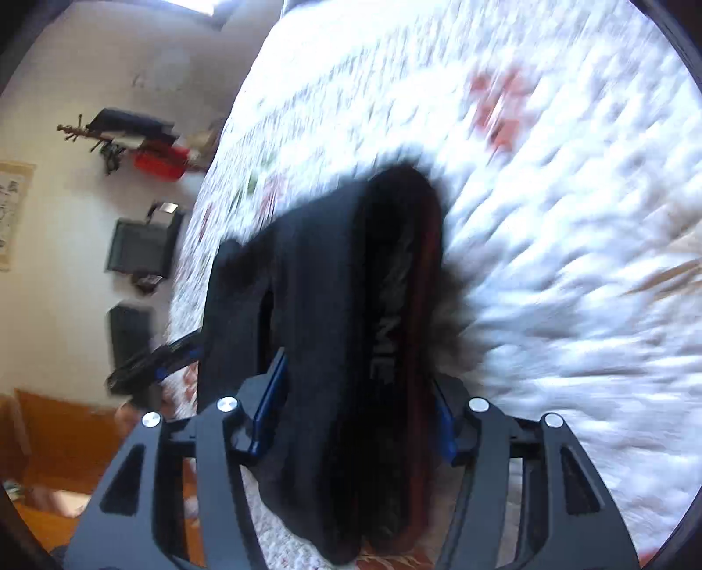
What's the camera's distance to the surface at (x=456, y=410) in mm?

The camera is 76 mm from the surface at (x=456, y=410).

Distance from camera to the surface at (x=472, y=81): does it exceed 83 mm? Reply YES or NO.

YES

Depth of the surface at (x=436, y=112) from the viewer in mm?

The depth is 160 mm.

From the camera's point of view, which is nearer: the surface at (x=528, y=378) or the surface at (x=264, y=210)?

Pretty sure it's the surface at (x=528, y=378).

